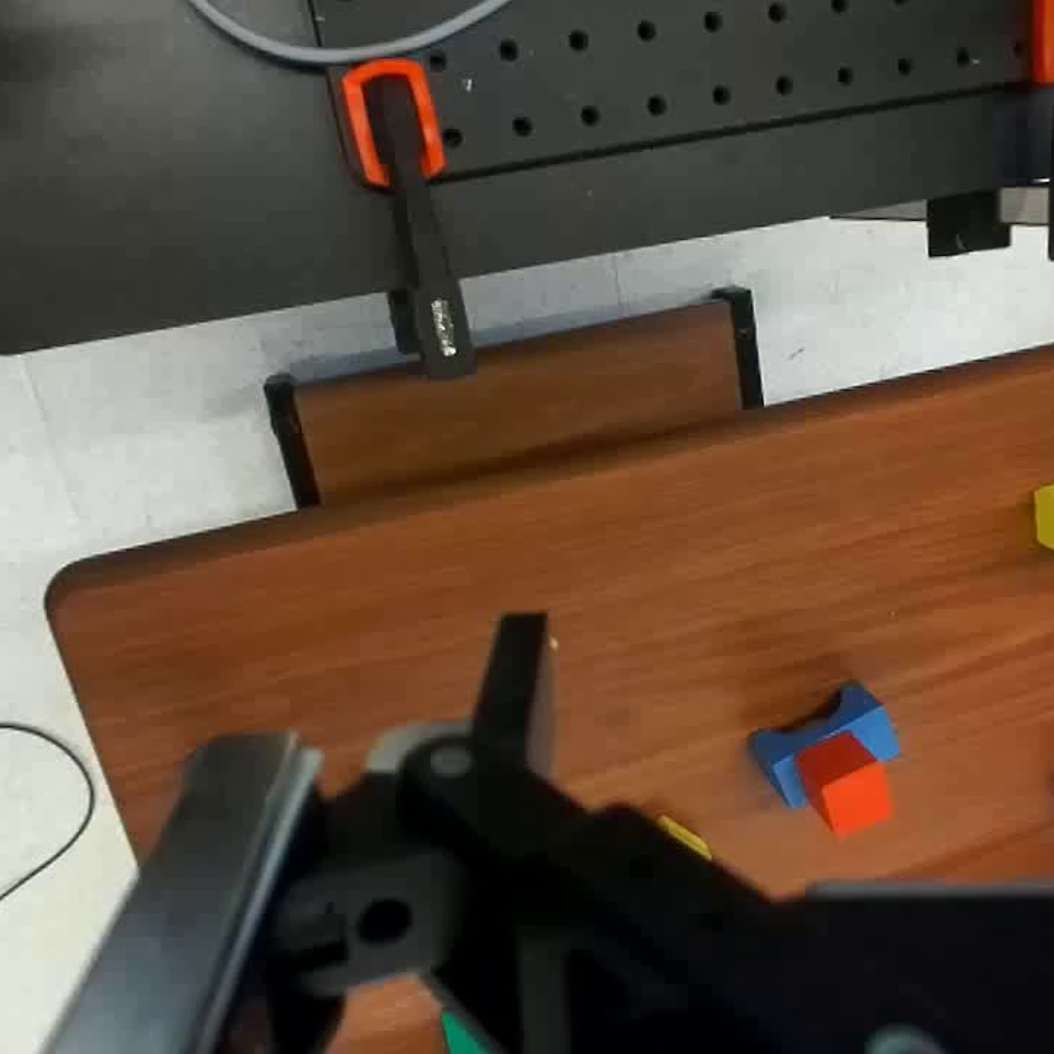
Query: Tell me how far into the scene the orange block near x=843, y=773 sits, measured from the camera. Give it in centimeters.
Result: 48.1
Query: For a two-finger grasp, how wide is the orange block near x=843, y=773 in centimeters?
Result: 3.6
